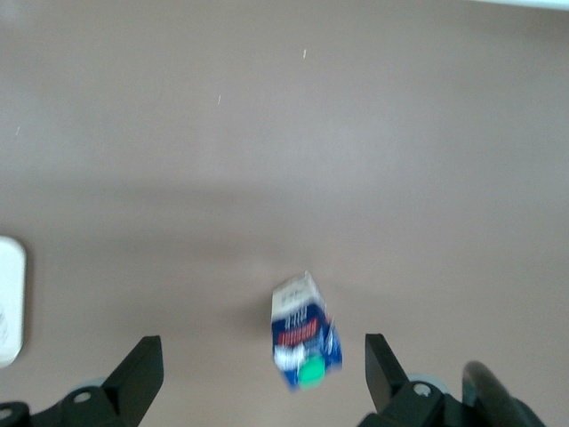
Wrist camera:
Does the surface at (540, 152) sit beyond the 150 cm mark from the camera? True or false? False
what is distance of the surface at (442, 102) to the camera Approximately 57.3 cm
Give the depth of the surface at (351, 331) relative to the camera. Approximately 62.2 cm
